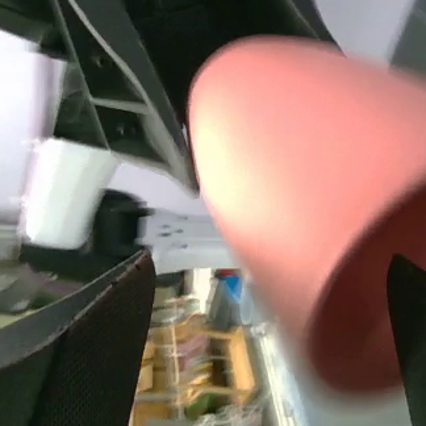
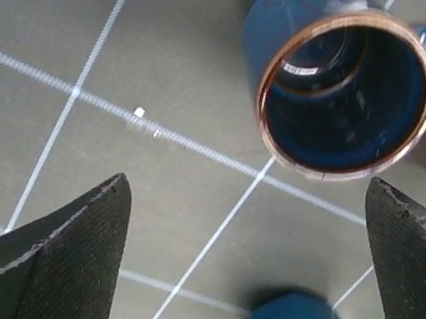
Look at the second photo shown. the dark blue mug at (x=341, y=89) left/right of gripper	Right
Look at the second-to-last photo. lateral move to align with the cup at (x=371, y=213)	20 mm to the right
